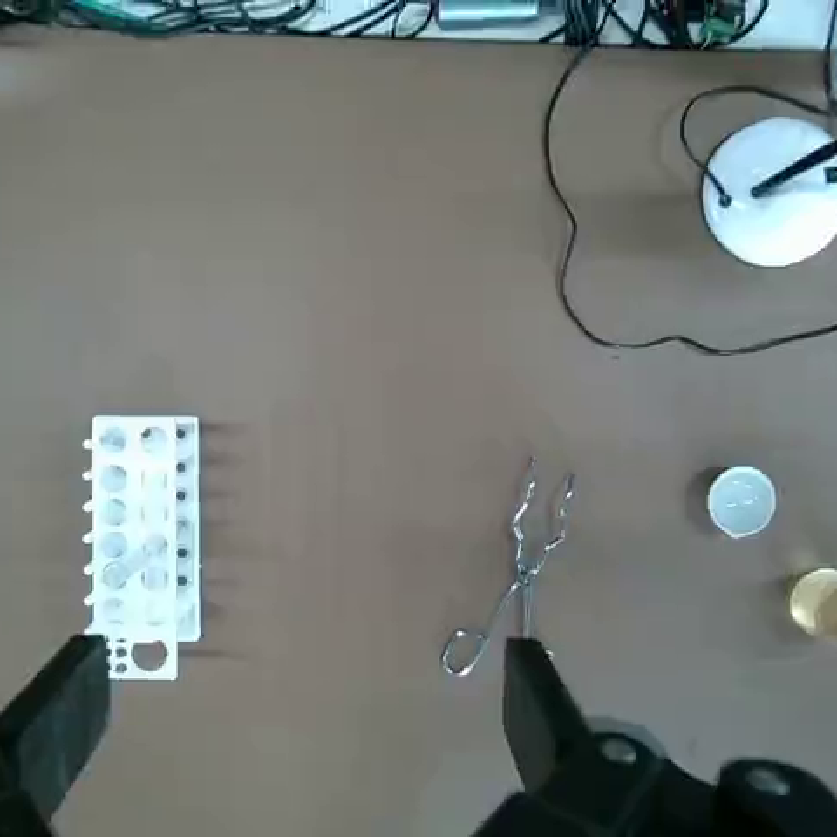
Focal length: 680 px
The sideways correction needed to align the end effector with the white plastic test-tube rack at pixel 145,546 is 0.17 m left.
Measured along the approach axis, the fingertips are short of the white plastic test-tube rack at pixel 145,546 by 0.40 m.
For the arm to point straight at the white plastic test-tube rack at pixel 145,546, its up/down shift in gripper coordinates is 0.10 m down.
